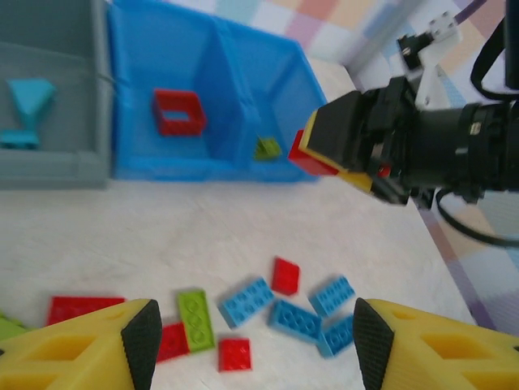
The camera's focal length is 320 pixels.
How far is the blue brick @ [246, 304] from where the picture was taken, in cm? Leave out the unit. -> 36.6
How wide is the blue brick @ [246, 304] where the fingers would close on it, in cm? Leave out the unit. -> 3.0
